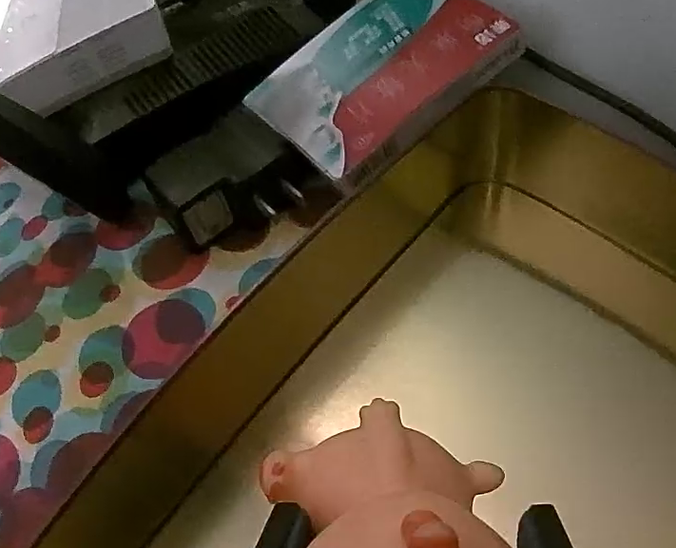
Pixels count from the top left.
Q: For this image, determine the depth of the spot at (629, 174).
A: 6.8 inches.
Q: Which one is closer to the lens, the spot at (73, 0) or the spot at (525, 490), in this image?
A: Going with the spot at (525, 490).
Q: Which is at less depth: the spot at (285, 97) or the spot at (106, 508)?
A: Looks like the spot at (106, 508).
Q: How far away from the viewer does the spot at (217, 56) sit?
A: Estimated at 10.2 inches.
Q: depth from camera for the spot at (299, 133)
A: 9.2 inches or so.
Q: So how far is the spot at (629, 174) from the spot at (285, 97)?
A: About 5.6 inches.
